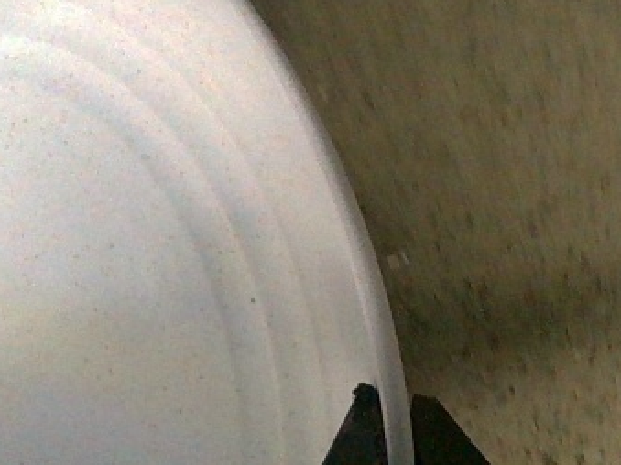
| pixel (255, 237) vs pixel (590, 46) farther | pixel (590, 46) |
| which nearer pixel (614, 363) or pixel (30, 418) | pixel (30, 418) |
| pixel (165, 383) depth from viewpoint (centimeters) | 12.7 |
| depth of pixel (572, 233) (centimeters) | 17.0 |
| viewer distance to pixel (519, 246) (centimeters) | 17.4 |
